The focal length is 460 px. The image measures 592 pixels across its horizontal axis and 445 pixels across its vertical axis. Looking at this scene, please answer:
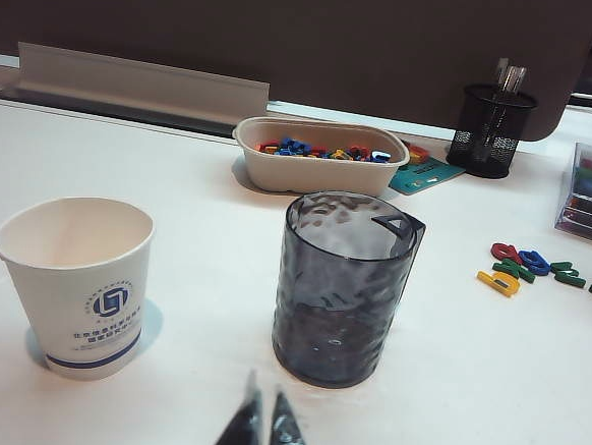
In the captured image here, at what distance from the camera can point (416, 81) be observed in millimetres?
648

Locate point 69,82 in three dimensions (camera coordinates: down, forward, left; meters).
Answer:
(-0.201, 0.679, 0.326)

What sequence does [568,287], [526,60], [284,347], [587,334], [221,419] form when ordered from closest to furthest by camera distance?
[221,419] < [284,347] < [587,334] < [568,287] < [526,60]

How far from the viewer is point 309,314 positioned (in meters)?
0.26

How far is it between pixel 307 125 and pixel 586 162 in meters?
0.35

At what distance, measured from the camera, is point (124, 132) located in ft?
1.89

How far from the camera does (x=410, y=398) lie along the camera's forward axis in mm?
280

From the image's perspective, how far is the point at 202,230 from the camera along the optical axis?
41.0 centimetres

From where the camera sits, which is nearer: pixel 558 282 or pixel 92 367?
pixel 92 367

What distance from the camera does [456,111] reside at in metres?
0.66

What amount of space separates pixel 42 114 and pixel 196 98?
0.20 meters

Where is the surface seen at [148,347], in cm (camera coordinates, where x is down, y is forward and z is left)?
(7.8, 29.1, 9.2)

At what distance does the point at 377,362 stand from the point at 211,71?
20.73 inches

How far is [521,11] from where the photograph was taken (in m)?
0.58

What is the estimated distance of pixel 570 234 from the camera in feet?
1.59

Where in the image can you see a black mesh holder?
(489, 131)

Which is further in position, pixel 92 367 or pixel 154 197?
pixel 154 197

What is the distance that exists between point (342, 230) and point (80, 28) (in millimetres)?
581
